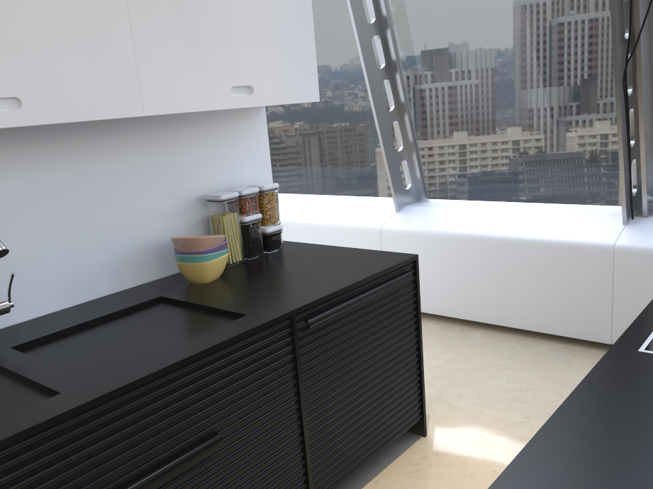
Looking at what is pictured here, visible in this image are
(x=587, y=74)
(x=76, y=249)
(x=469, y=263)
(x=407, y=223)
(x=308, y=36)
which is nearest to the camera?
(x=76, y=249)

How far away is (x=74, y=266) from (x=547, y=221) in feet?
8.99

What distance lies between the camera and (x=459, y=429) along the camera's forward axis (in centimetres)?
289

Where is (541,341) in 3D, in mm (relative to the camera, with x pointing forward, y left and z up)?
(3815, -1304, -588)

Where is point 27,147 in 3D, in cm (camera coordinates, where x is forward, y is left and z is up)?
(217, 104, 34)

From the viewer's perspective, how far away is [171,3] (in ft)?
7.16

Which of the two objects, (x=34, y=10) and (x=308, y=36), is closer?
(x=34, y=10)

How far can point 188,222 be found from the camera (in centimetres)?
274

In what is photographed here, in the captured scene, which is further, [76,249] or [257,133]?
[257,133]

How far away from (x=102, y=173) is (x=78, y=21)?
63cm

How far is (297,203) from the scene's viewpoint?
5.21 meters

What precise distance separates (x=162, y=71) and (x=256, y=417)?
1.21 metres

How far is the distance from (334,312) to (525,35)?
2347mm

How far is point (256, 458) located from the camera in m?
2.01

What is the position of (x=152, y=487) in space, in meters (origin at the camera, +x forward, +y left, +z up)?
(1.71, 0.48, -0.67)

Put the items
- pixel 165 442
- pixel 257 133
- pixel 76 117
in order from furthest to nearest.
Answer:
pixel 257 133 → pixel 76 117 → pixel 165 442

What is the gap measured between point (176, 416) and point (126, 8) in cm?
130

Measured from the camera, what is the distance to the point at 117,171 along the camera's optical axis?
2.45 m

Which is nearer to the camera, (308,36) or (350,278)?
(350,278)

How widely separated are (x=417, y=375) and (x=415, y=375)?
0.02m

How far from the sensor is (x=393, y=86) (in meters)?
4.36

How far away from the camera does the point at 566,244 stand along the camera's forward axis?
3593mm

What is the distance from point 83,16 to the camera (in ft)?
6.36
